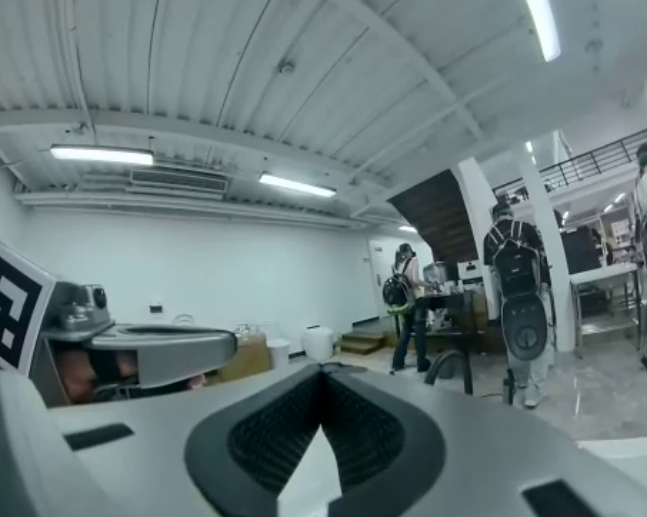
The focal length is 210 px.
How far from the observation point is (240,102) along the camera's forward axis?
1.690m

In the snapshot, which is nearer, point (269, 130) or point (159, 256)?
point (269, 130)

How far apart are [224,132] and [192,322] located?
2427 millimetres

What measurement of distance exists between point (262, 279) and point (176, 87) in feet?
9.425

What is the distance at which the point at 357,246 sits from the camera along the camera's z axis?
16.519 ft

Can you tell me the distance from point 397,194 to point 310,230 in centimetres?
184.2

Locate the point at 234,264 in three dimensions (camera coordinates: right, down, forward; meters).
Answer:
(-1.433, 0.105, 3.341)

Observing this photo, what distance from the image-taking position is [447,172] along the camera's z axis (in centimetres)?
319.7

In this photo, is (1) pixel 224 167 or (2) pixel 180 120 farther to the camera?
(1) pixel 224 167

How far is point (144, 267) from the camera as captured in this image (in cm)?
257.0

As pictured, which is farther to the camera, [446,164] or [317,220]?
[317,220]

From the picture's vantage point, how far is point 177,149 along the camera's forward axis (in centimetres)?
209.4

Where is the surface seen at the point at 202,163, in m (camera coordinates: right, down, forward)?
(-1.541, -1.211, 2.398)

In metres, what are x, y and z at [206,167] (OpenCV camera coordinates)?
(-1.459, -1.134, 2.379)

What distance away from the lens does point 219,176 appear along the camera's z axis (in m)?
2.639

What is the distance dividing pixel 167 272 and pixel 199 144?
1.841m

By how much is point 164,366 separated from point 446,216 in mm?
4533

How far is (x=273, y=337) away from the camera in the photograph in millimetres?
3337

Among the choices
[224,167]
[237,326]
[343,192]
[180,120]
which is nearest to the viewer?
[180,120]

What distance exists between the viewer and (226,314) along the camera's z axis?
3.097 meters

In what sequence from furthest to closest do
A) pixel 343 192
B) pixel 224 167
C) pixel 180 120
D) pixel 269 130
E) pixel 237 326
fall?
pixel 343 192, pixel 237 326, pixel 224 167, pixel 269 130, pixel 180 120

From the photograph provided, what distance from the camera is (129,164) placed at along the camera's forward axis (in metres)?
2.021

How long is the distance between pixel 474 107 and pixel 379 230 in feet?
12.621
